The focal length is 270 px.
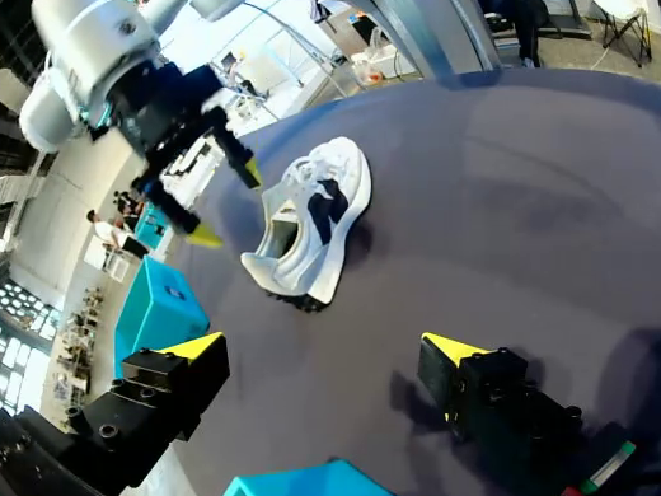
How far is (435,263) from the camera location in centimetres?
29.0

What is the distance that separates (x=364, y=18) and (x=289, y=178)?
255.6 cm

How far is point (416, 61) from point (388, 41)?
180.4cm

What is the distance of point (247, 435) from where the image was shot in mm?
327

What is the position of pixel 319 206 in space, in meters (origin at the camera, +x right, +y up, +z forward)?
(-0.014, 0.054, 0.347)

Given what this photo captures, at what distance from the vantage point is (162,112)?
154 millimetres

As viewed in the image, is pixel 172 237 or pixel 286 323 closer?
pixel 286 323

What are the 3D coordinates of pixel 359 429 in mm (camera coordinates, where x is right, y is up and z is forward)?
(32, -200, 247)

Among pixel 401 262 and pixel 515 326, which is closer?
pixel 515 326

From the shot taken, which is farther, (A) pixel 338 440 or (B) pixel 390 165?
(B) pixel 390 165

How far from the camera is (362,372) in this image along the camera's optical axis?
281 mm

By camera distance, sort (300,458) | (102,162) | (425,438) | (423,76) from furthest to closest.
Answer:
(102,162), (423,76), (300,458), (425,438)

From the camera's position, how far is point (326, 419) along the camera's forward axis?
0.28 m

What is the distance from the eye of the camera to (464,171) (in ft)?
1.04

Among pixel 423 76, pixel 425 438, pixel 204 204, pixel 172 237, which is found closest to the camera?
pixel 425 438

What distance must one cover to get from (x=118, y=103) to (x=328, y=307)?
0.34m

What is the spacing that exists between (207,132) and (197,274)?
54.7cm

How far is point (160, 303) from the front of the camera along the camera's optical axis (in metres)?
0.45

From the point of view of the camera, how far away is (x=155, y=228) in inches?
55.15

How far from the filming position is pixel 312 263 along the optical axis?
1.101 feet

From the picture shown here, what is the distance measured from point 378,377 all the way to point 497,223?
21.5cm

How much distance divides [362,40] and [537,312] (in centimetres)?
294.4

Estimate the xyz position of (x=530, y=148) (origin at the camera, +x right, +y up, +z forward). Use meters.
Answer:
(0.262, 0.126, 0.260)
